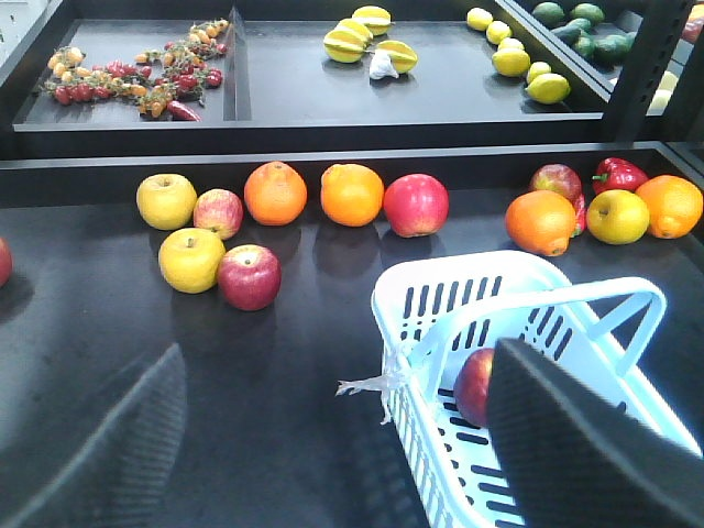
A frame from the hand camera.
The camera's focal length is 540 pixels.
* **pixel x=355, y=30 vs pixel x=546, y=394 farther:** pixel x=355, y=30
* **range delta pixel x=487, y=109 minus pixel x=196, y=473 (centimetres):** 62.1
* **measured depth of pixel x=385, y=107 (centimetres):** 112.0
* **pixel x=426, y=66 vs pixel x=307, y=169 nearer:** pixel x=307, y=169
* **point-to-point distance pixel x=426, y=66–pixel x=385, y=107 (centimetres):** 24.5
* **real distance pixel x=355, y=30 to pixel x=196, y=473 (centimetres):** 107.7
